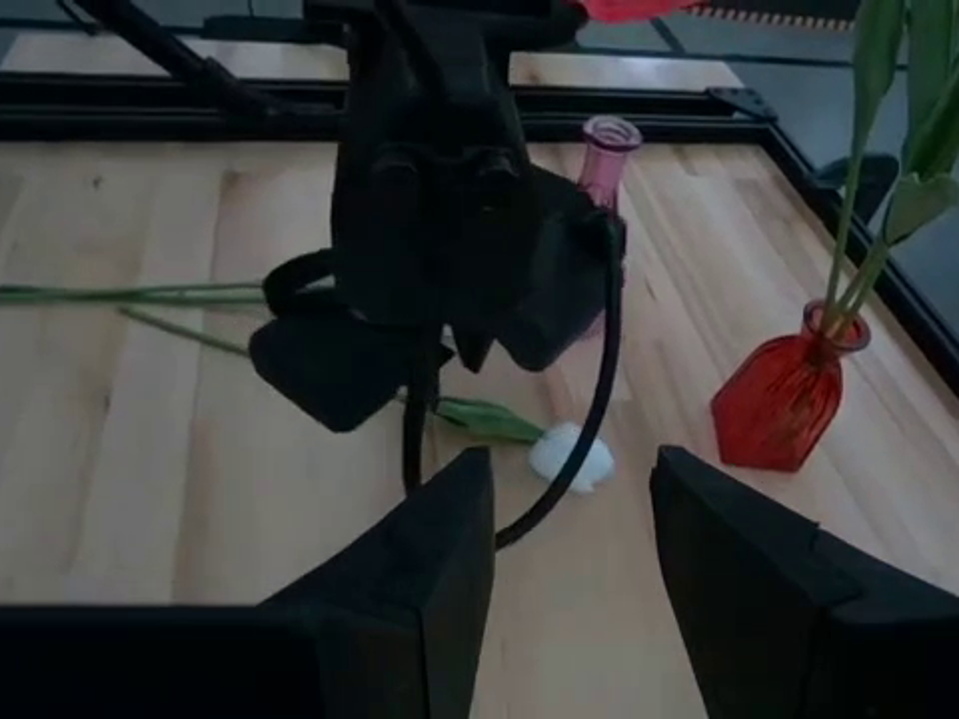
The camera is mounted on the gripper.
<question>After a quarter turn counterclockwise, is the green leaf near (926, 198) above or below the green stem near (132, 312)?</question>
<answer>above</answer>
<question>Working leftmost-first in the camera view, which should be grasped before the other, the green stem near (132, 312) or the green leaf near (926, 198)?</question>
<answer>the green stem</answer>
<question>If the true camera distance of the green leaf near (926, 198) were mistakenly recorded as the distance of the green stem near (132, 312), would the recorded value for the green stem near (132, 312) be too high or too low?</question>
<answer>too low</answer>
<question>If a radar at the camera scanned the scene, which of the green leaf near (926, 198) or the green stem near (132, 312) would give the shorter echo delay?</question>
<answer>the green leaf</answer>
